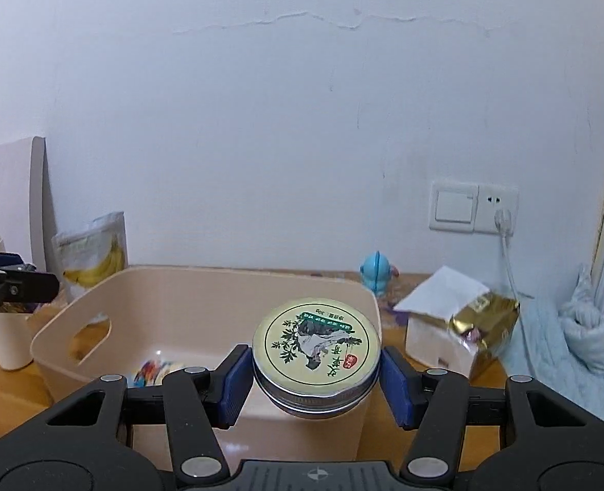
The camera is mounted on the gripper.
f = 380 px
**Question:** which is deeper the spot at [137, 408] or the spot at [354, 223]
**Answer:** the spot at [354, 223]

**Question:** What's the additional depth of the spot at [594, 274] compared with the spot at [325, 0]?
**Answer:** roughly 9.8 centimeters

**Question:** So which is further, the spot at [150, 176] or the spot at [20, 276]?
**Answer:** the spot at [150, 176]

**Question:** What is the Euclidean distance between the spot at [150, 176] and the spot at [325, 0]?
**Answer:** roughly 45.1 centimeters

**Question:** So how far is the spot at [137, 408] from the spot at [20, 276]?
**Answer:** roughly 14.0 centimeters

**Question:** How far off is the spot at [390, 72] from whoever took this picture?
**Answer:** roughly 59.0 centimeters

